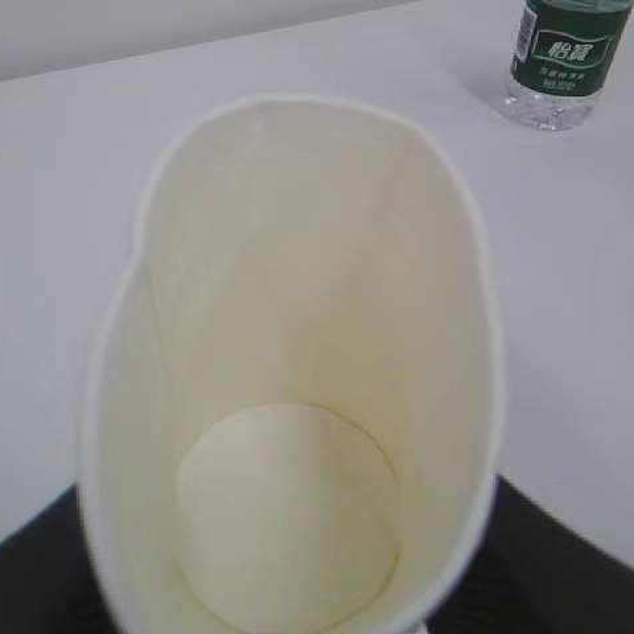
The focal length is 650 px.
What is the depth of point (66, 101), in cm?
46.1
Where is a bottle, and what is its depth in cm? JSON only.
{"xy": [562, 60], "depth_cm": 40.0}
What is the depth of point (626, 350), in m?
0.303
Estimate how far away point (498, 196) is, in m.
0.384
